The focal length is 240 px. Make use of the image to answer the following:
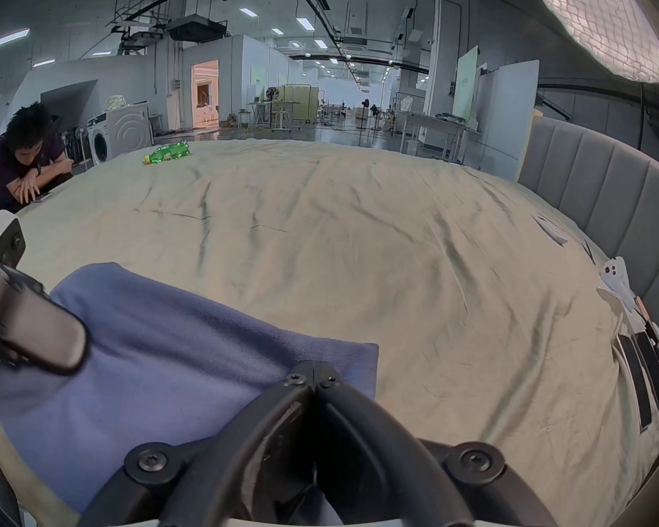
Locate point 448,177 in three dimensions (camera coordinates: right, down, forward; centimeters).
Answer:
(35.9, -25.4, 61.9)

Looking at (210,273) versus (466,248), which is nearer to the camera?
(210,273)

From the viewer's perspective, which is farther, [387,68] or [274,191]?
[387,68]

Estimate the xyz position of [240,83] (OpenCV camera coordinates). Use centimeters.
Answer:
(-240.1, -503.5, 497.0)

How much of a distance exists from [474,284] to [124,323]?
0.33 m

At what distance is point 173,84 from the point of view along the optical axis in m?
4.57

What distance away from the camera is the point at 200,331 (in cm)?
14.0

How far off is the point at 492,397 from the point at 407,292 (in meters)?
0.12

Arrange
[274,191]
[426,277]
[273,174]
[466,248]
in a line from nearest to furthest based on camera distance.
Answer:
[426,277], [466,248], [274,191], [273,174]

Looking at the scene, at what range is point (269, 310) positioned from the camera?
0.583 feet

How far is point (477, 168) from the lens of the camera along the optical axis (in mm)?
2916

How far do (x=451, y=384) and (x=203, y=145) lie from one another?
3.522 ft

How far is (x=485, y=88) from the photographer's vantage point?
2.43 meters

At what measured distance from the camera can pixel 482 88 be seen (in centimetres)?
255.5

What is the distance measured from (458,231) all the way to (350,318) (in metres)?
0.25

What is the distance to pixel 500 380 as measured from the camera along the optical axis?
13.8cm

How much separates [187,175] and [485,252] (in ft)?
1.92

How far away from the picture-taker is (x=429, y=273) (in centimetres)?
23.7

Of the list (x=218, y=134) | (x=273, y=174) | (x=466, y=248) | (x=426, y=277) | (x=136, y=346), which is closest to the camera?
(x=136, y=346)

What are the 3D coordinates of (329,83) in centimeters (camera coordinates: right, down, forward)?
(6.1, -514.7, 547.4)

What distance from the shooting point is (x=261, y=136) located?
14.152 ft

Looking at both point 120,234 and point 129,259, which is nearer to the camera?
point 129,259

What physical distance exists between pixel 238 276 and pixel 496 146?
3.48 meters
